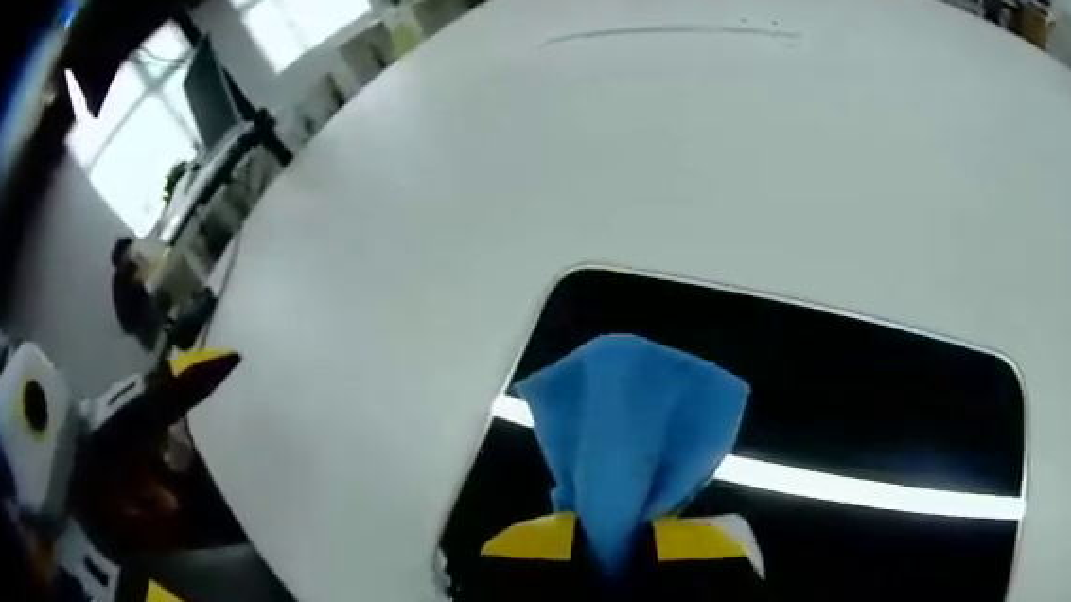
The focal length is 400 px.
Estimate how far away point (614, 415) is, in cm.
10.8
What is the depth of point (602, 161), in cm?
23.4
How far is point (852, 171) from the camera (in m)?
0.18
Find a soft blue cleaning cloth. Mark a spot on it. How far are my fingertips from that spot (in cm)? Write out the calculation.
Where the fingertips would meet: at (627, 501), depth ≈ 12.8 cm
Soft blue cleaning cloth: at (636, 419), depth ≈ 10.8 cm
Forward = object depth - fingertip depth = 10.8 - 12.8 = -2.0 cm
Right of the fingertips ≈ 0.0 cm
Down from the fingertips ≈ -3.3 cm
Distance = √(forward² + right² + down²) = √((-2.0)² + 0.0² + (-3.3)²) = 3.9 cm
